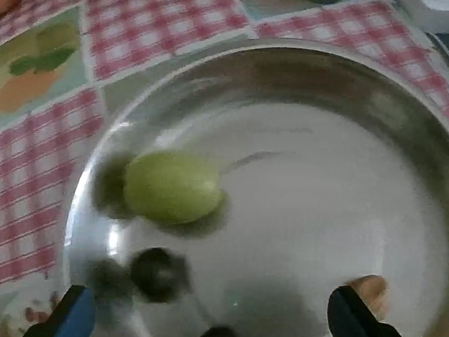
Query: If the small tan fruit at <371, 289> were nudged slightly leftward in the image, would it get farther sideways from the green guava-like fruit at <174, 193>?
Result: no
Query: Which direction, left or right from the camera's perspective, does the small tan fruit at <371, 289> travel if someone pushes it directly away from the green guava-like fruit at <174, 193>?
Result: right
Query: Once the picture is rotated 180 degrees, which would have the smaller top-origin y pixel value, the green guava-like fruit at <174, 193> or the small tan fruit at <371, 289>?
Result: the small tan fruit
